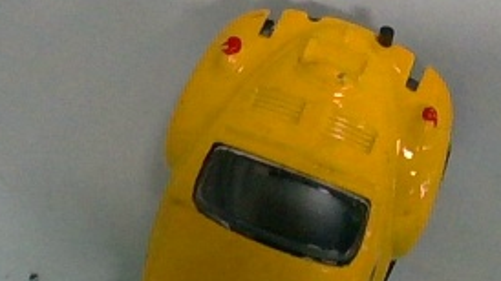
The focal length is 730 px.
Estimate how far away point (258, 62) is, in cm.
11.5
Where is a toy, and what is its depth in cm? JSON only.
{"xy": [308, 143], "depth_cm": 10.7}
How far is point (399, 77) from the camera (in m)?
0.112
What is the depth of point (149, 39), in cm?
13.9
